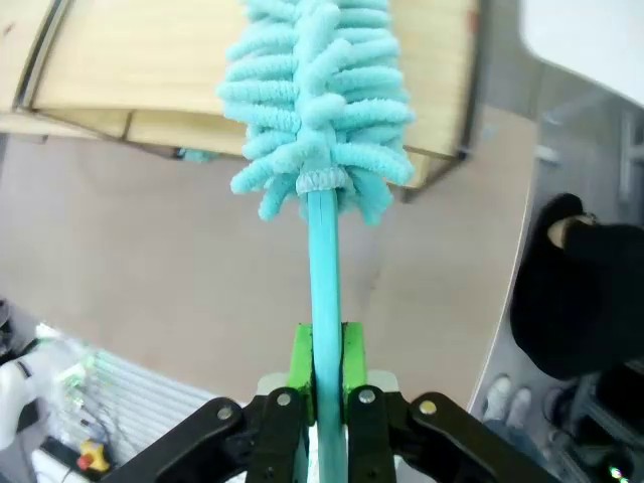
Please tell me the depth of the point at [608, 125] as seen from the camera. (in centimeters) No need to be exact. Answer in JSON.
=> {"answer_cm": 120}
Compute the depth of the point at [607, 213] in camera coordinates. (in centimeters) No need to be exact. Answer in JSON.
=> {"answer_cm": 124}
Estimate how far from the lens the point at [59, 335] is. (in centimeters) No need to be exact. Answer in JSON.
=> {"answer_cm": 81}
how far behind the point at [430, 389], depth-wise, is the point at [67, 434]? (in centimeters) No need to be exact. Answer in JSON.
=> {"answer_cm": 28}
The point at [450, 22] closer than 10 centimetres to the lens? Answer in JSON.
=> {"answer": false}
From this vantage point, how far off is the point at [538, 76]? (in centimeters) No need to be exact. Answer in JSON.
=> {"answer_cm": 123}
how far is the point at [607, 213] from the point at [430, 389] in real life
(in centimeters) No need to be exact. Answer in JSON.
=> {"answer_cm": 128}
